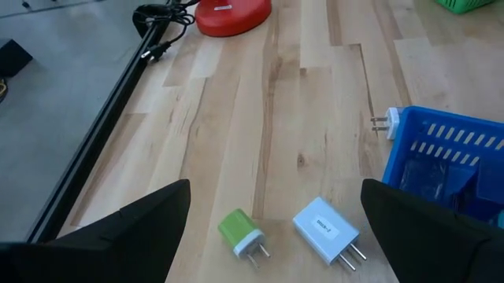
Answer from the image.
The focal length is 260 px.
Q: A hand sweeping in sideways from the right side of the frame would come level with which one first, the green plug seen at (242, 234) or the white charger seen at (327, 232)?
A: The white charger
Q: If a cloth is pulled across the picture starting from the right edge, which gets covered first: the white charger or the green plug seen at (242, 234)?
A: The white charger
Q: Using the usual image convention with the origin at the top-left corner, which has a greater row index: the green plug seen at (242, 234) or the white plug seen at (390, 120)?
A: The green plug
